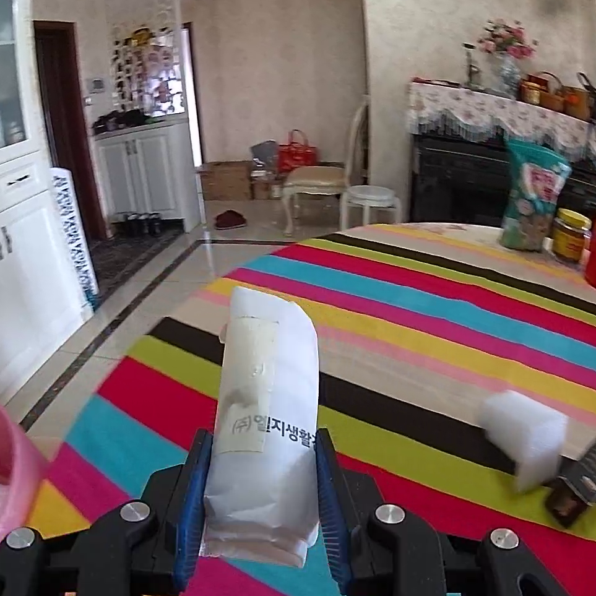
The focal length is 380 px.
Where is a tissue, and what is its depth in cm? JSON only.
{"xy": [259, 496], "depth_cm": 10.1}
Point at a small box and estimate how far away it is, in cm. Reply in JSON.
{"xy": [569, 494], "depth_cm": 21.1}
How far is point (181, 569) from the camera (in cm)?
6.4
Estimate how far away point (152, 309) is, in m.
2.110
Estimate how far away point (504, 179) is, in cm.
186.6
